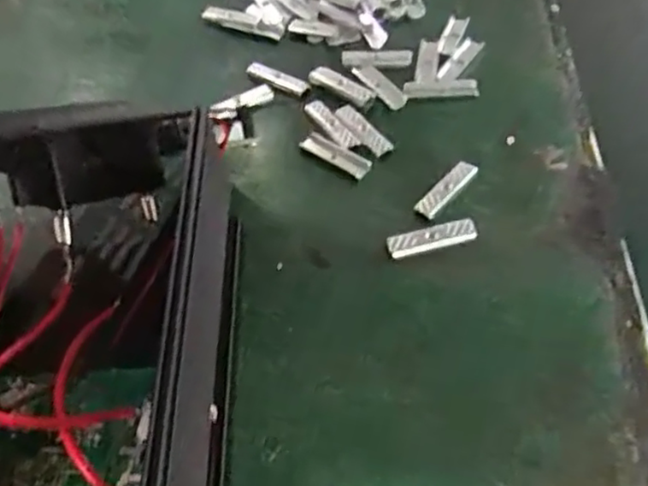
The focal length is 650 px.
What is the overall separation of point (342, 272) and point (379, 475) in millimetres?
68

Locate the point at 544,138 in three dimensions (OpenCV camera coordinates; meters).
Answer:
(0.085, -0.040, 0.249)

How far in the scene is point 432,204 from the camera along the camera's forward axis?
232 millimetres

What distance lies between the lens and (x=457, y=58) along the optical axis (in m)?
0.279

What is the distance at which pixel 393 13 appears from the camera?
0.991 ft

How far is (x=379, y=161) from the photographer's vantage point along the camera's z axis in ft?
0.823

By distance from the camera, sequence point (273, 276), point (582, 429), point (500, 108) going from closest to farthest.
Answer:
point (582, 429) → point (273, 276) → point (500, 108)

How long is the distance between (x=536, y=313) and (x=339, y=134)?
4.05 inches

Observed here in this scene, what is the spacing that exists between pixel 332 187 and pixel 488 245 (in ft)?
0.204

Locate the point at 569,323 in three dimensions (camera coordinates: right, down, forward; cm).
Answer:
(7.7, 2.5, 20.3)

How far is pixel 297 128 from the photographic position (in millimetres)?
262

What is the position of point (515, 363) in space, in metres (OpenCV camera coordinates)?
(0.058, 0.036, 0.197)

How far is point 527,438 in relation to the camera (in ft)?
0.599

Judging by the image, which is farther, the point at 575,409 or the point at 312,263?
the point at 312,263

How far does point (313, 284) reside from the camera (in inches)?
8.59

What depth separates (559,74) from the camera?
0.898 feet

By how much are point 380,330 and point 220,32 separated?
176 mm

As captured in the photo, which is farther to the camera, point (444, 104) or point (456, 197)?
point (444, 104)

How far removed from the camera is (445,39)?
28.7 centimetres

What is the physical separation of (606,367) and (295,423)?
0.094 metres

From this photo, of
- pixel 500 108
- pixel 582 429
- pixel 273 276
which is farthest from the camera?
pixel 500 108

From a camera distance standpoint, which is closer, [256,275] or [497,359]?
[497,359]
